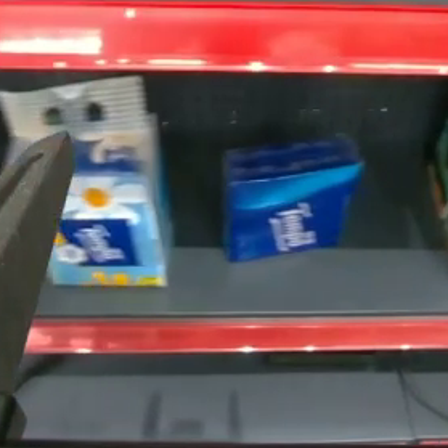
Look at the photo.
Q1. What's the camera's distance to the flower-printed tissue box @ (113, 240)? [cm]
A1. 56.9

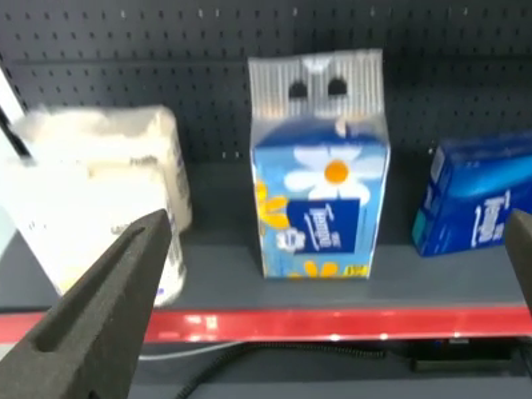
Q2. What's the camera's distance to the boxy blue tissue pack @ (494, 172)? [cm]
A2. 49.1

